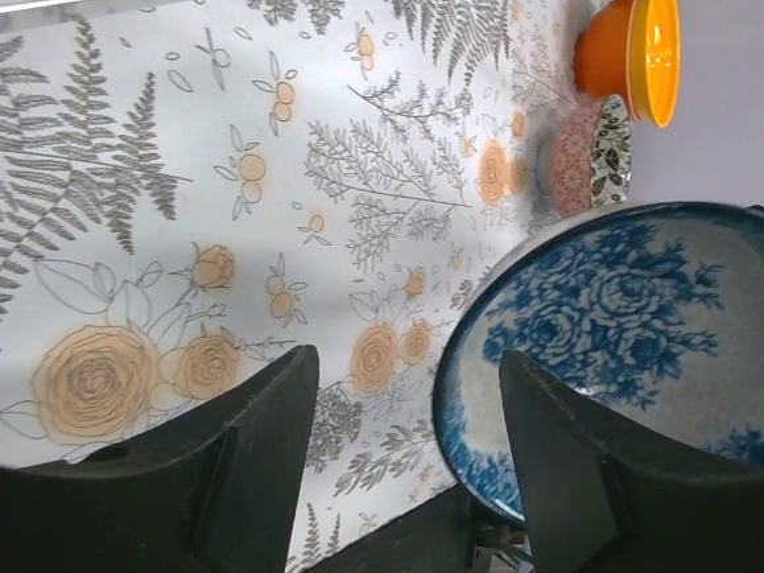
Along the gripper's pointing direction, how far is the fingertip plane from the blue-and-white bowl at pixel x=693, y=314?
approx. 0.024m
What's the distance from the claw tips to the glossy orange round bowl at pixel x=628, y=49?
approx. 0.404m
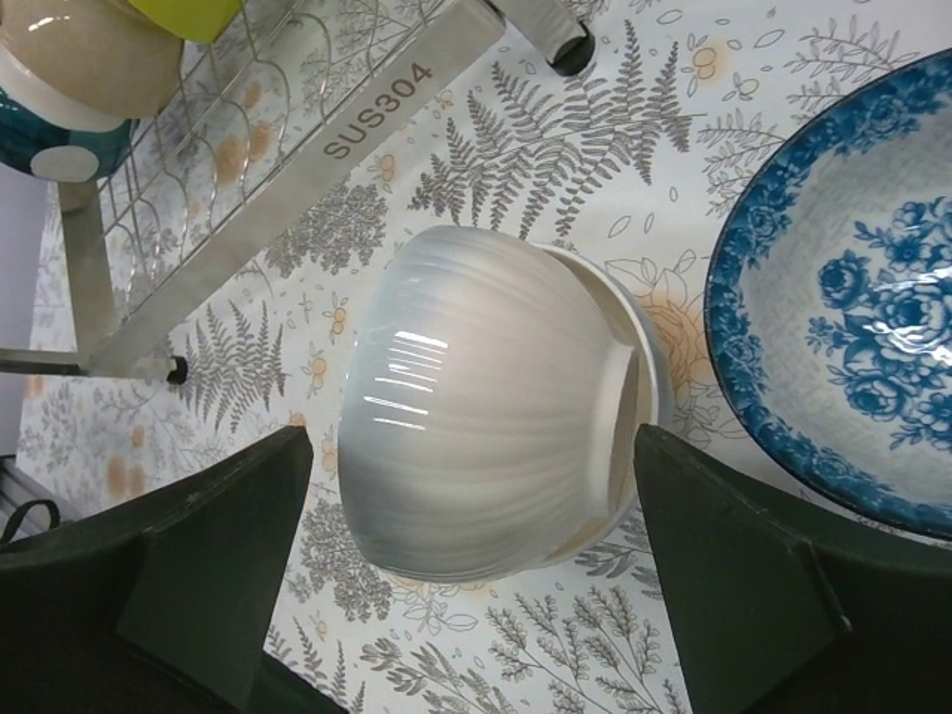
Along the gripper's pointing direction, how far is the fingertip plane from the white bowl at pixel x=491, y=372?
approx. 0.013m
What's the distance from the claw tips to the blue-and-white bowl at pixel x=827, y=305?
approx. 0.125m
